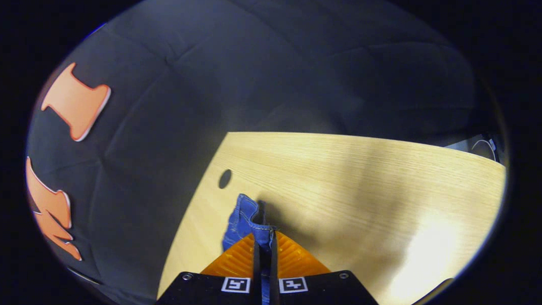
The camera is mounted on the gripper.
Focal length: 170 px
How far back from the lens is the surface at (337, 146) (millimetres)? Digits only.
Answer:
264
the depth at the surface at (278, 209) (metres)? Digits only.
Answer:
0.263
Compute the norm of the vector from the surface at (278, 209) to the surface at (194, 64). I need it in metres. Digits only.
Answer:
0.441
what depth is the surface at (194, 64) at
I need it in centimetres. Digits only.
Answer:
33.5
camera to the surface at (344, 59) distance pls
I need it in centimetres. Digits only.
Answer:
34.6
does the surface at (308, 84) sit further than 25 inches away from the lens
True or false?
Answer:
false
